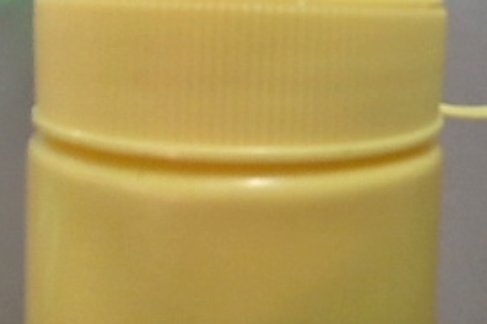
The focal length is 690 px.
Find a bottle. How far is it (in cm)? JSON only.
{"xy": [232, 204], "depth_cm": 7.8}
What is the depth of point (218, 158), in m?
0.08
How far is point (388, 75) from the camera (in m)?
0.09
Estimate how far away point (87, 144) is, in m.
0.08
